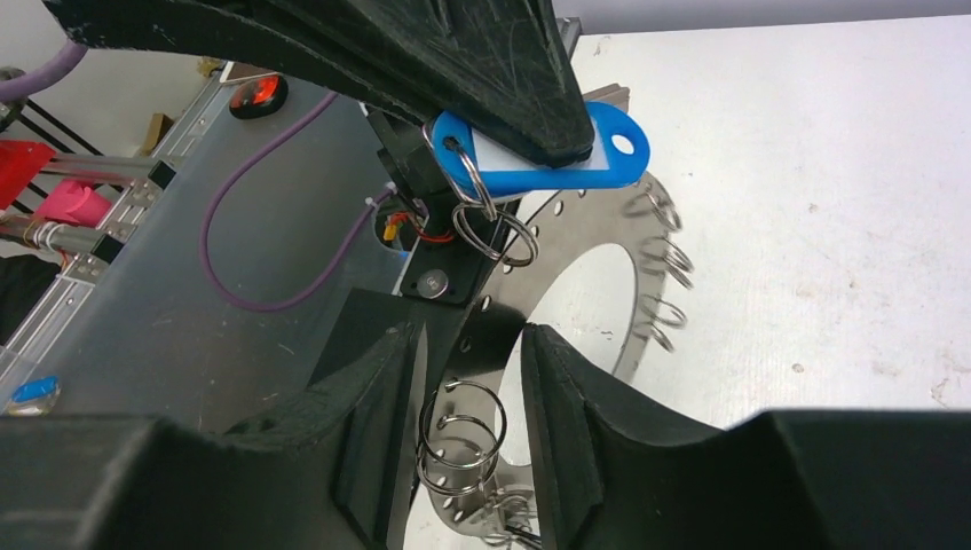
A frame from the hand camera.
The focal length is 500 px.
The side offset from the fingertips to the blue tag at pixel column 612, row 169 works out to 3 centimetres to the right.
